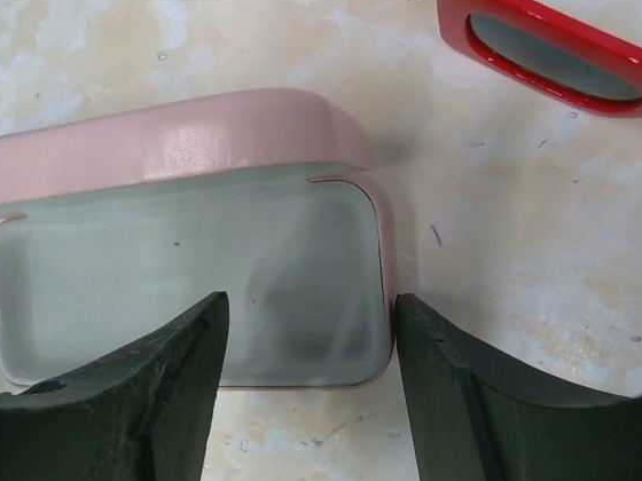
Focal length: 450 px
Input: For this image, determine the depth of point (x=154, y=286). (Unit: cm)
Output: 17.8
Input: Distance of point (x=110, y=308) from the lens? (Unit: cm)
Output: 18.3
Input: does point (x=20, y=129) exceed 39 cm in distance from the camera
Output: Nope.
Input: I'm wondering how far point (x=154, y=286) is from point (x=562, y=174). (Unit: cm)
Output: 15.2
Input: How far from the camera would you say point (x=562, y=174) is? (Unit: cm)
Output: 14.0
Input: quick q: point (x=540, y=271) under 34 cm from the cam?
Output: Yep.
